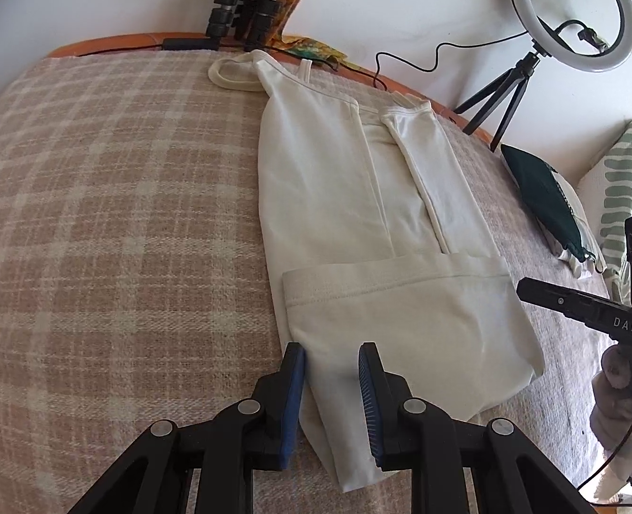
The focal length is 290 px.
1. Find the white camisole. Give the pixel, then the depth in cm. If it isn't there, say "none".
(361,189), 19.6 centimeters
